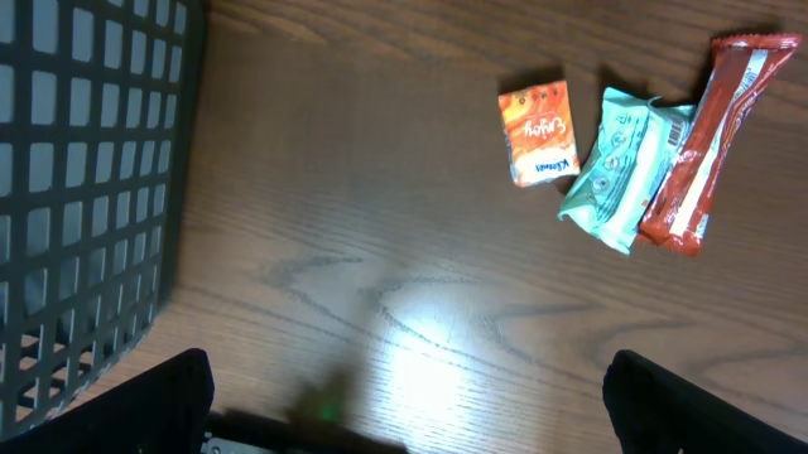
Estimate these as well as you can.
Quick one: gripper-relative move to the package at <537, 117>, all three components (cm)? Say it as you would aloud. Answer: right by ten centimetres, then up by one centimetre, then forward by twenty-five centimetres
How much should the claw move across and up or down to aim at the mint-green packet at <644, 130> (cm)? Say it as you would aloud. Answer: right by eighteen centimetres, then up by zero centimetres
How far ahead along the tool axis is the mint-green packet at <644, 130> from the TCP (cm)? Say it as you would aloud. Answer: twenty-three centimetres
